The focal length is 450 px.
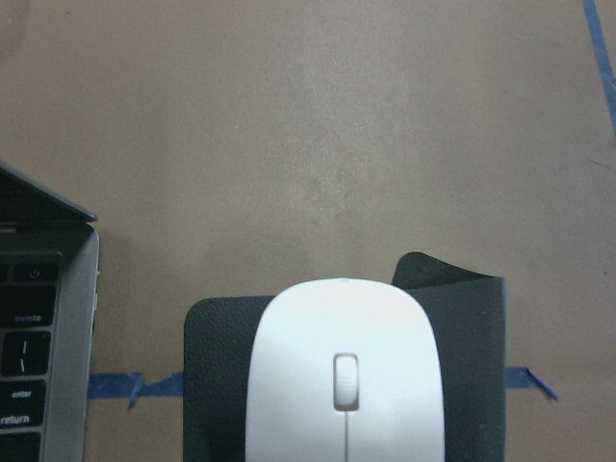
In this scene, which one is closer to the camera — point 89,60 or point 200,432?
point 200,432

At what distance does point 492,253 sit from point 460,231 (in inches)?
0.79

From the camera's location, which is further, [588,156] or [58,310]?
[588,156]

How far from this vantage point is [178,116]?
0.229 m

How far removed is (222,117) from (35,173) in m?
0.092

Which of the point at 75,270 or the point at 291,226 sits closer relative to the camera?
the point at 75,270

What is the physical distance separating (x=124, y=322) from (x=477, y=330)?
15.8cm

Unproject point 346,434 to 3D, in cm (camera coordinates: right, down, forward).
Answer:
(1.1, 5.6, 12.5)

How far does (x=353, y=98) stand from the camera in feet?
0.822

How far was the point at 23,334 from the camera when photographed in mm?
178

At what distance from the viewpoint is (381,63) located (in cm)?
26.1

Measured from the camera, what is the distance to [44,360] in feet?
0.578

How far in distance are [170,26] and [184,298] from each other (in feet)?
0.494

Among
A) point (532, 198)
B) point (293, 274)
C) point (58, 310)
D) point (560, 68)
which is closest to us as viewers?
point (58, 310)

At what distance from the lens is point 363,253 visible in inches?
8.77

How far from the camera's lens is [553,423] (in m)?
0.212

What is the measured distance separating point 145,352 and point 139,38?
0.537ft

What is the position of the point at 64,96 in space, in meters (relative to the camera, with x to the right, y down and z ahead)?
(-0.121, -0.068, 0.222)

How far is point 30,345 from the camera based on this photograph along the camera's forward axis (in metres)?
0.177

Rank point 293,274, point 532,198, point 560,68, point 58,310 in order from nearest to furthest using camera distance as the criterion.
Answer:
point 58,310
point 293,274
point 532,198
point 560,68

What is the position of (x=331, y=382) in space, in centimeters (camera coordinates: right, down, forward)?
(0.7, 4.3, 12.8)

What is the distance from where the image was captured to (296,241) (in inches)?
8.63

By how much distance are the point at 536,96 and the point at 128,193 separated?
242 millimetres
